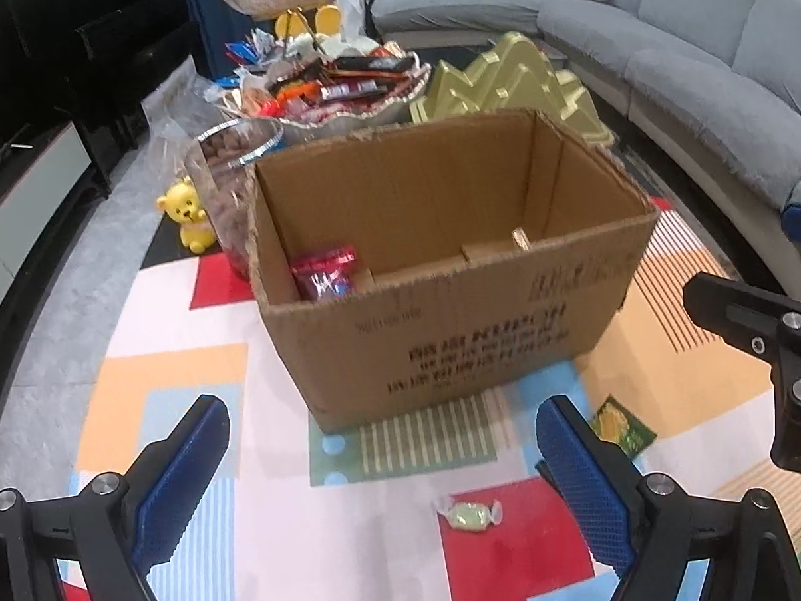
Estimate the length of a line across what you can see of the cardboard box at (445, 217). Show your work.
Real span: about 19.8 cm
Edges: (421, 126), (491, 385)
Span in pixels = sqrt((491 - 421)^2 + (385 - 126)^2) = 268 px
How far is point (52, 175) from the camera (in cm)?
107.0
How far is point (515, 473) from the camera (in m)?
0.26
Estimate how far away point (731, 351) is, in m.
0.28
